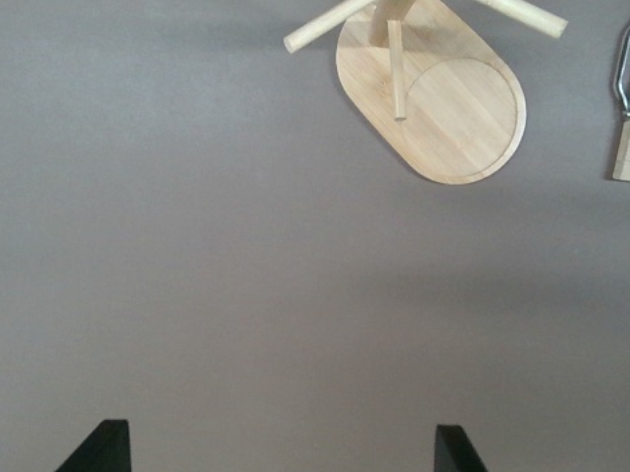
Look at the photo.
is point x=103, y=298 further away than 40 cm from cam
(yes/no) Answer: Yes
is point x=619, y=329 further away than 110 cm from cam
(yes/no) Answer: No
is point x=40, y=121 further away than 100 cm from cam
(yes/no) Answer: No
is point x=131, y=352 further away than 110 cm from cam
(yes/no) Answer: No
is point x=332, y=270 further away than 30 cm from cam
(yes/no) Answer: Yes
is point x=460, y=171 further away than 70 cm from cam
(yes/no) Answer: No
